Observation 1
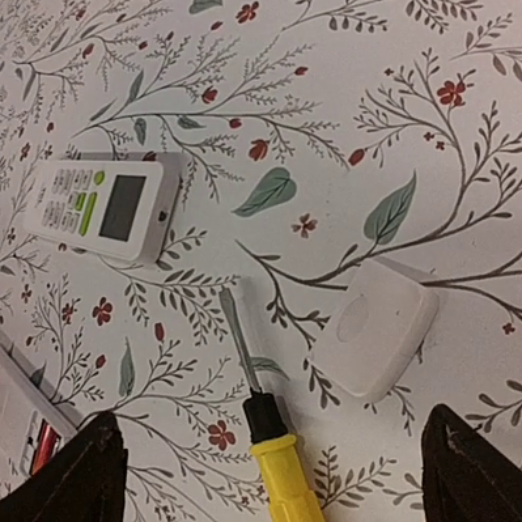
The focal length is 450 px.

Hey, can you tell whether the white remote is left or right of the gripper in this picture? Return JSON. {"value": "left"}
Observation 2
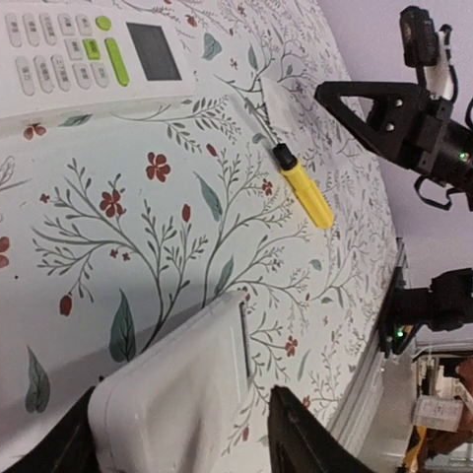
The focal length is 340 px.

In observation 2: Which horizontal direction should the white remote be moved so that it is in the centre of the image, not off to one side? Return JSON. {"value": "right"}
